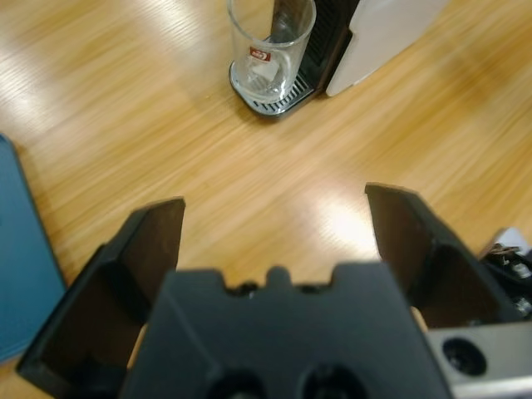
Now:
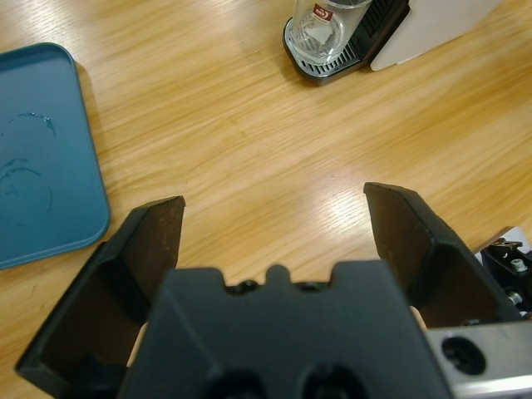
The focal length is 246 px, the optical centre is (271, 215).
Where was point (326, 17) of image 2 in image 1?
[265, 58]
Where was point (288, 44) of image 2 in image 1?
[236, 86]
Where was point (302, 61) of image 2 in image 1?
[254, 102]
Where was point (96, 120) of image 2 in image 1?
[43, 200]
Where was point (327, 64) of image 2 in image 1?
[281, 100]
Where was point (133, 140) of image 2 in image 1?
[87, 213]
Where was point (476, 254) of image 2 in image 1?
hidden
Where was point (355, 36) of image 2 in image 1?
[304, 67]
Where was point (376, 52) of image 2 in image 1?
[329, 78]
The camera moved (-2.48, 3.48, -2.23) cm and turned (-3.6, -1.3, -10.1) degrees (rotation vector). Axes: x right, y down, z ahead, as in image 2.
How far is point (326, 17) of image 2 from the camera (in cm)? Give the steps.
Same point in image 1: (265, 58)
Lens distortion: small
Without the rotation = (265, 58) rotated by (3.6, 1.3, 10.1) degrees = (301, 37)
Shift in x = 301 - 326 = -25 px
Pixels from centre = 301 - 271 = 30 px
Depth = (focal length * move right - pixels from centre * move ahead) / shift = (246 * (-2.48) - 30 * (-2.23)) / (-25) = (-610.08 - (-66.9)) / (-25) = -543.18 / (-25) = 21.7 cm
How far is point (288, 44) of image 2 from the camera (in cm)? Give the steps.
Same point in image 1: (236, 86)
Lens distortion: small
Without the rotation = (236, 86) rotated by (3.6, 1.3, 10.1) degrees = (266, 62)
Shift in x = 266 - 288 = -22 px
Pixels from centre = 266 - 271 = -5 px
Depth = (focal length * move right - pixels from centre * move ahead) / shift = (246 * (-2.48) - (-5) * (-2.23)) / (-22) = (-610.08 - 11.15) / (-22) = -621.23 / (-22) = 28.2 cm
